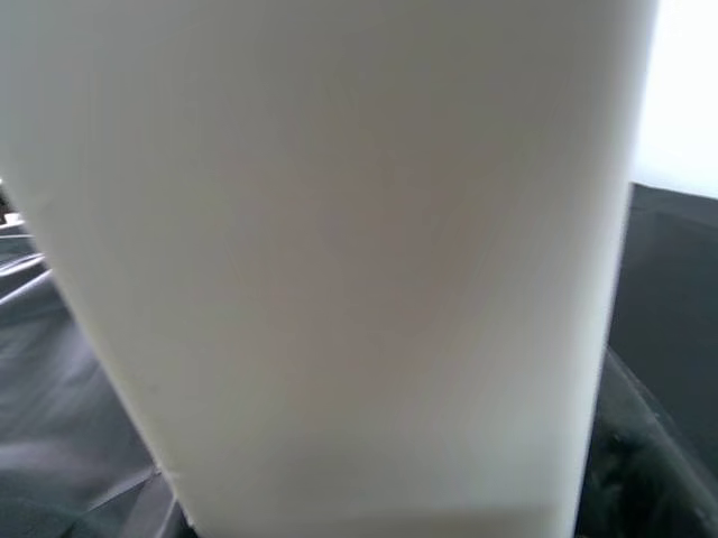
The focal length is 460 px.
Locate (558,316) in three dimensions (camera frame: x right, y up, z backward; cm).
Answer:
(2.3, -0.6, -5.4)

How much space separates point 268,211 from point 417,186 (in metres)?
0.01

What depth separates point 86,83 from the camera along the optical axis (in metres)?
0.04

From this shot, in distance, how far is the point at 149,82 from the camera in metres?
0.04

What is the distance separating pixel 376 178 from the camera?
1.78 inches

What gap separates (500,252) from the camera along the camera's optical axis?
1.93 inches

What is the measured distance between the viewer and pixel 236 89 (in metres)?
0.04

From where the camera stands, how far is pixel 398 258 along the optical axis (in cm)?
4.9

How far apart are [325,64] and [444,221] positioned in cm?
1.9

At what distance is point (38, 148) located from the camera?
0.04 meters

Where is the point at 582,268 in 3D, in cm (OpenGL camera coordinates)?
(2.5, -0.1, -5.1)

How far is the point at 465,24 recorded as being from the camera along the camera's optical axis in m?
0.04

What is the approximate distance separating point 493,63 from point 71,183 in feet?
0.13

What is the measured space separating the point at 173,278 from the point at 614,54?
4.7 cm

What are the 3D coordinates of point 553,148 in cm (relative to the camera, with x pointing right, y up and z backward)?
(1.9, 1.1, -4.4)

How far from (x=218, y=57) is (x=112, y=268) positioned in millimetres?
24

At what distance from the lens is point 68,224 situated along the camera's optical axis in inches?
1.76
